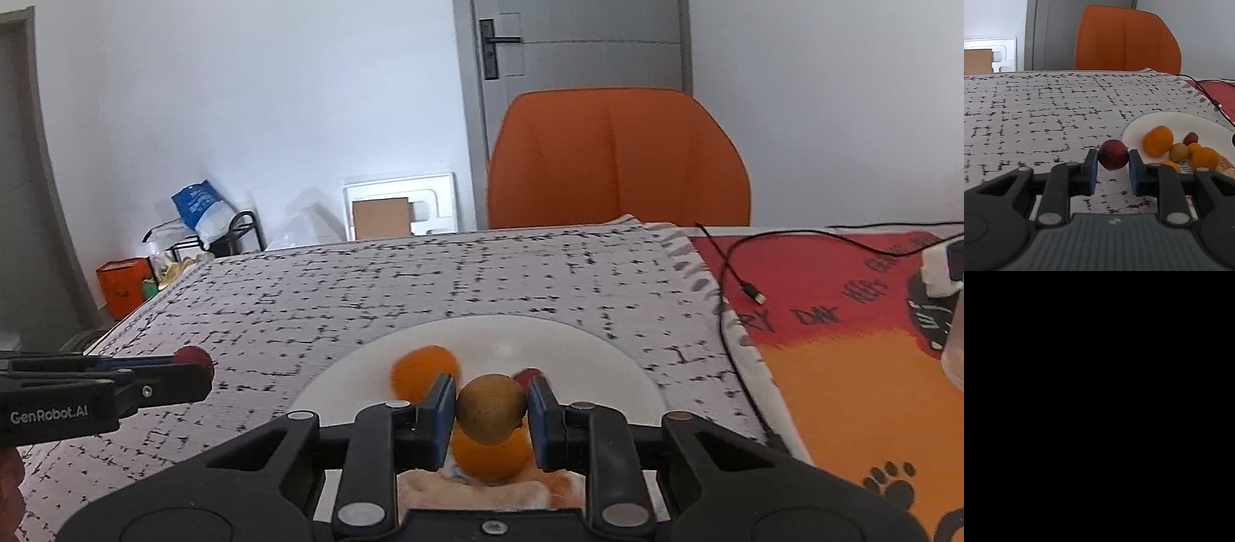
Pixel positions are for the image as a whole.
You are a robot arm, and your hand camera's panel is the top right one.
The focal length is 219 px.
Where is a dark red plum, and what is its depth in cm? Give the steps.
Position in the image: (1113, 154)
Opposite edges: (1111, 139), (1114, 170)
Size in pixels = sqrt((1114 - 1111)**2 + (170 - 139)**2) = 31 px
True size ~ 2.0 cm
Distance from the camera = focal length * true size / size in pixels = 219 * 2.0 / 31 = 14.1 cm
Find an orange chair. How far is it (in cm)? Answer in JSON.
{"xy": [1125, 43], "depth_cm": 84.4}
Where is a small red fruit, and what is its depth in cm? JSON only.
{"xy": [1190, 138], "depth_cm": 30.3}
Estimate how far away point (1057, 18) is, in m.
1.54
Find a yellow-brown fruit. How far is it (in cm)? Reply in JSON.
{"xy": [1179, 152], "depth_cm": 27.5}
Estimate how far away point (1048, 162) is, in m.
0.25
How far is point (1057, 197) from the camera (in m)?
0.07
